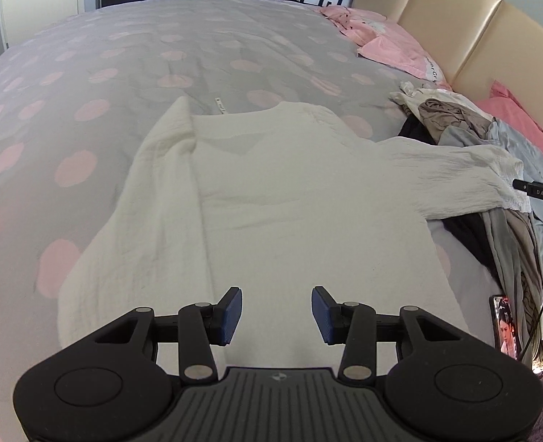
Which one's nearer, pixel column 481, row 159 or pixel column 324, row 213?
pixel column 324, row 213
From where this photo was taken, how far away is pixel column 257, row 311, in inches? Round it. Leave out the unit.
11
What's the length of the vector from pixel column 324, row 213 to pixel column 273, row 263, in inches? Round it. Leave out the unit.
4
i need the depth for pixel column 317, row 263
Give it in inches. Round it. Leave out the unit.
12
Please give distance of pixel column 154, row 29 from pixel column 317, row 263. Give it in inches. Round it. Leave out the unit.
33
